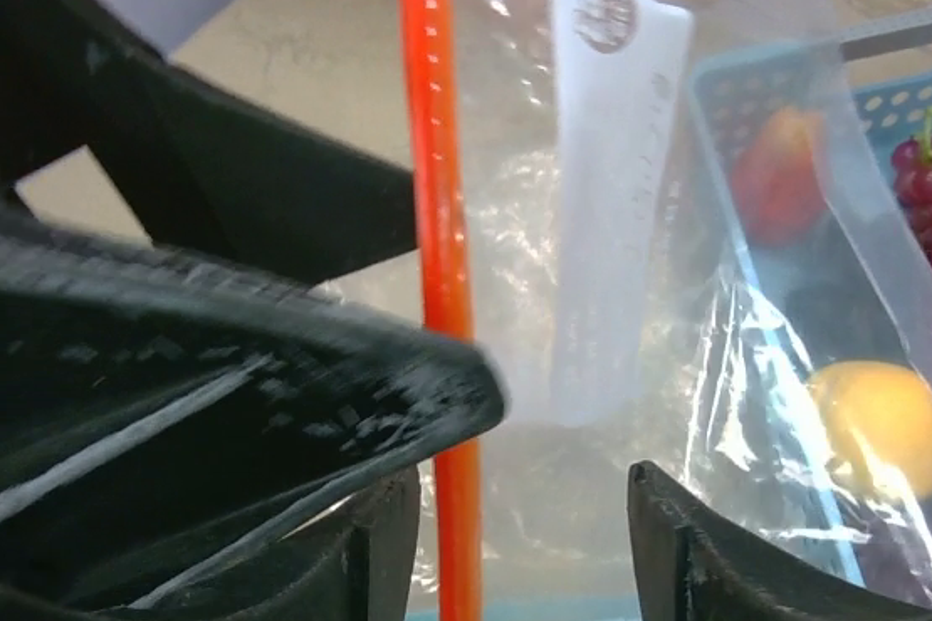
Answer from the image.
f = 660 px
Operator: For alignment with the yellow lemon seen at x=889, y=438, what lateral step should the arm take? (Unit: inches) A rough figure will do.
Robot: 6 to the right
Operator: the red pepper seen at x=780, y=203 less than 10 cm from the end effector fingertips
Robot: no
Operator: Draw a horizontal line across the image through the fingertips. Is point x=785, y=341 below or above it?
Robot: above
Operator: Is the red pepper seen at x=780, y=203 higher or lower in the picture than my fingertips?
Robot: higher
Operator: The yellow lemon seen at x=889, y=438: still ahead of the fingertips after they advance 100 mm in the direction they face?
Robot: no
